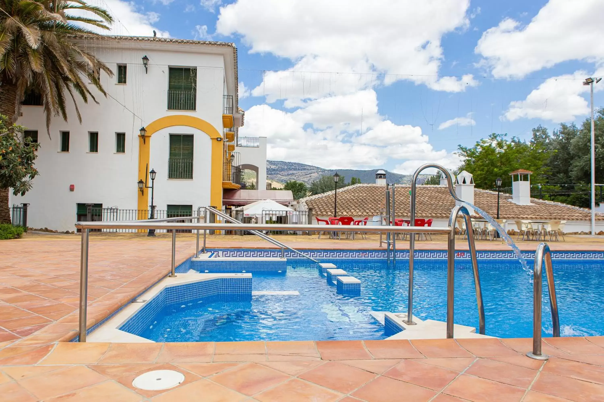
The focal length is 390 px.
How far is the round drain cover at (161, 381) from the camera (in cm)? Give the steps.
Opposite edges: (133, 380), (184, 379)
Actual size ~ 29.1 cm
Size in pixels = sqrt((184 - 133)**2 + (380 - 379)**2) = 51 px
Depth = focal length * actual size / size in pixels = 390 * 29.1 / 51 = 222.5 cm
